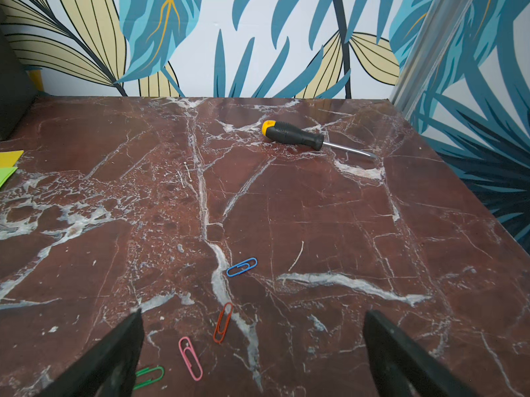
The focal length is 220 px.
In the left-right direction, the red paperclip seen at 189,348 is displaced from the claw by 0.047 meters to the left.
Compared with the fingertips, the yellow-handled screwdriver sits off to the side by 0.035 meters to the right.
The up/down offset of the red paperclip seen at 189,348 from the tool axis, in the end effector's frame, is 0.078 meters down.
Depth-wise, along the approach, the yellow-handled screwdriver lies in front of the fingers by 0.254 meters.
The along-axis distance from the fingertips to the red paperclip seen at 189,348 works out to 0.036 meters.
